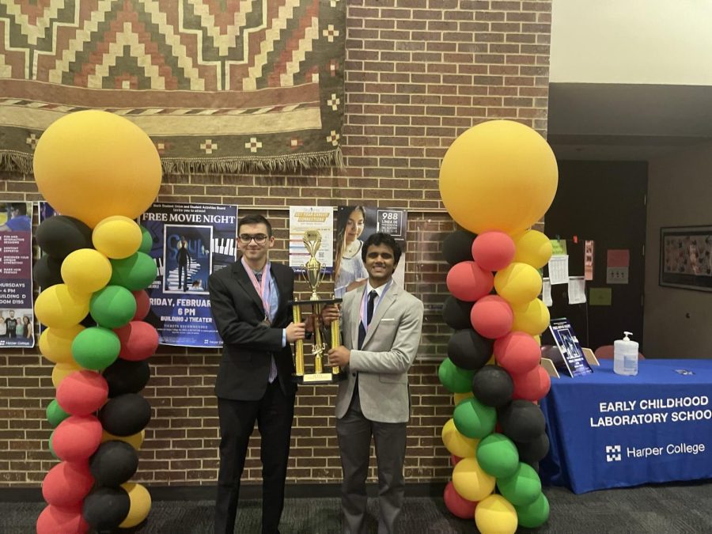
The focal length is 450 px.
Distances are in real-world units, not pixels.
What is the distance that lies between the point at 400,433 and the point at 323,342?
560 millimetres

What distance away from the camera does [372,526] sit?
8.24 feet

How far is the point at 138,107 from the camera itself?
2.66 meters

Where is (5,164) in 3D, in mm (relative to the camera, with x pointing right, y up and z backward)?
(-2087, 607, -2670)

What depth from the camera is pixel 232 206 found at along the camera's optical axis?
2.74 metres

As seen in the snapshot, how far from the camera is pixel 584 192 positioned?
5.69 m

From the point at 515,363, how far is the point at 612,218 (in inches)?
175

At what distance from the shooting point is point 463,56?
9.07 feet

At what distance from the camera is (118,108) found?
267 cm

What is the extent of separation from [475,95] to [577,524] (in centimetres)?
259

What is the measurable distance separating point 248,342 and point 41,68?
2103 mm

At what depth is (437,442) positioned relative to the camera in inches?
114

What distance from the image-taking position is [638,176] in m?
5.70

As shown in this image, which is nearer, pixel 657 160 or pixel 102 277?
pixel 102 277

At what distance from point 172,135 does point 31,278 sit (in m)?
1.23

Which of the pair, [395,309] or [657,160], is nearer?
[395,309]

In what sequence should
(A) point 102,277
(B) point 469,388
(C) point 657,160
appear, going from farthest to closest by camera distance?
(C) point 657,160
(B) point 469,388
(A) point 102,277

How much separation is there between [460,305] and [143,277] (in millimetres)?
1555

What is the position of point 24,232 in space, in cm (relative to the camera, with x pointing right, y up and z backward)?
(-200, 20, -270)

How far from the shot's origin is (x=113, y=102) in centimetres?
266

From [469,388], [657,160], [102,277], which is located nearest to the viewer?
[102,277]

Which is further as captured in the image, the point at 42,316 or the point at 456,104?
the point at 456,104

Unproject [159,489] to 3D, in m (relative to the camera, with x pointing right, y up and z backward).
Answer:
(-1.23, -1.39, -2.81)
